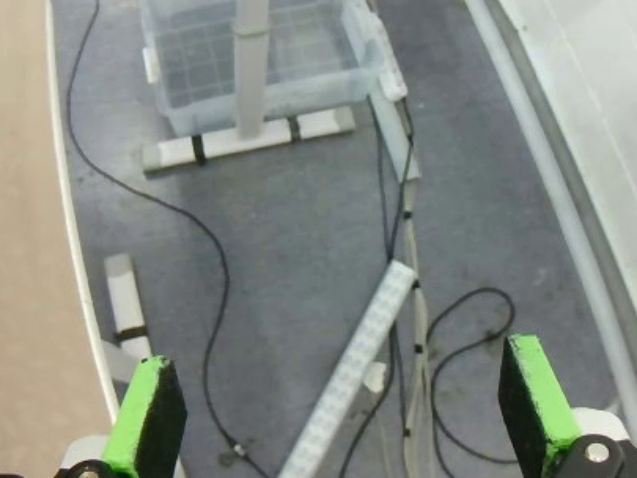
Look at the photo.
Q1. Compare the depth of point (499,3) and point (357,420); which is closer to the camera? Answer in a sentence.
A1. Of point (499,3) and point (357,420), the camera is closer to point (357,420).

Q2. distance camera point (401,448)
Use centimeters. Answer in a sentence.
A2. The range from the camera to point (401,448) is 116.3 centimeters.

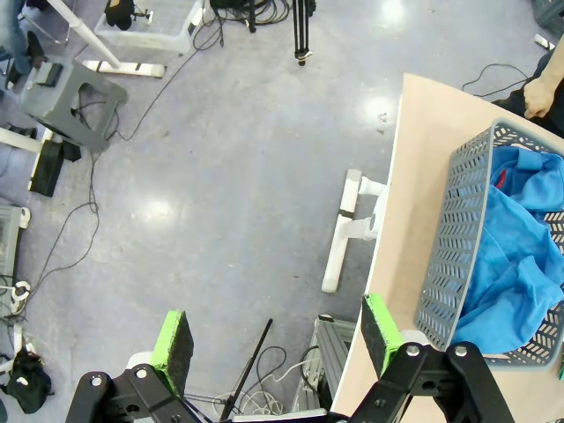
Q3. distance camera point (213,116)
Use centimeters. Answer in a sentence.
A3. The range from the camera to point (213,116) is 133.8 centimeters.

